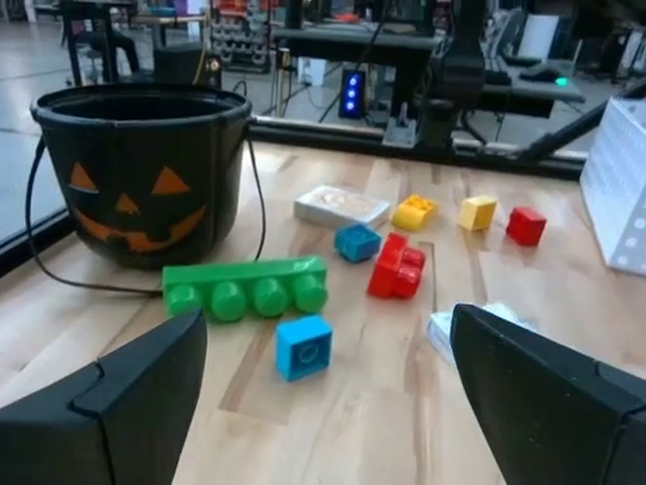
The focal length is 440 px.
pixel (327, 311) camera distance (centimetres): 35.8
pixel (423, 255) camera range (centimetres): 40.0
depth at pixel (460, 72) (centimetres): 63.5
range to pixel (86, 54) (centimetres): 438.1
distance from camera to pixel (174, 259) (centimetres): 37.2
